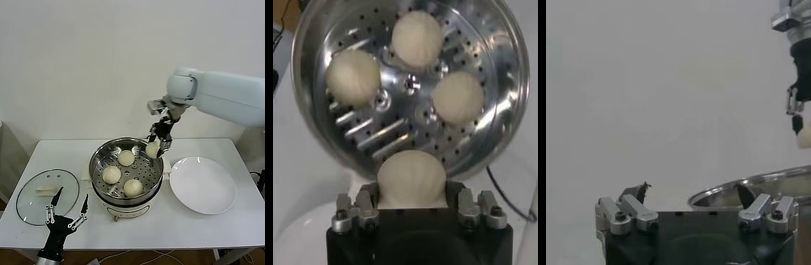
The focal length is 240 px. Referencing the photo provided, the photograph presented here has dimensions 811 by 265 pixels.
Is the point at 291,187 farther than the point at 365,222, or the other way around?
the point at 291,187

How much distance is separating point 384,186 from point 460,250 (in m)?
0.121

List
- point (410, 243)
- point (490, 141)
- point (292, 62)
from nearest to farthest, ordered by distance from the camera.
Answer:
point (410, 243)
point (292, 62)
point (490, 141)

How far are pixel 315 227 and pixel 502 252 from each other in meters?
0.412

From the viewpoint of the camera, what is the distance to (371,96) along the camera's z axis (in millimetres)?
338

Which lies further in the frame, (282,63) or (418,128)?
(282,63)

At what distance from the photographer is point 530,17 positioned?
574 mm

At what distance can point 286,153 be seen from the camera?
476 mm

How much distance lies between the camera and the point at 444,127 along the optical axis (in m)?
0.363

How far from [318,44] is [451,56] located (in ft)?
0.655

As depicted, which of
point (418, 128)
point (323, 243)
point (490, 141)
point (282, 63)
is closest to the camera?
point (490, 141)

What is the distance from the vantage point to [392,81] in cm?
36.3

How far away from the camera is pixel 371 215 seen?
14.9 centimetres

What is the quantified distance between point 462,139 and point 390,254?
26.2 centimetres

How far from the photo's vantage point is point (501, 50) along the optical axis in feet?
1.112

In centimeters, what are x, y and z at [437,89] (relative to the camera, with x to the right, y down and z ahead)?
(4.5, -6.2, 34.3)

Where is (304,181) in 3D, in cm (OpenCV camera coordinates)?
(-20.3, 9.8, 47.4)

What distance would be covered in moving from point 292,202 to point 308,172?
6.4cm

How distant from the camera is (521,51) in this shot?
1.013ft

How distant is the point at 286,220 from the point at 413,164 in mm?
360

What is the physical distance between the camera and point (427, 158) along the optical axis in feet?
0.783

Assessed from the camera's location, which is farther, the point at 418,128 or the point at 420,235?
the point at 418,128

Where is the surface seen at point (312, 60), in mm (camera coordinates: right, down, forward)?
(-127, -98, 325)
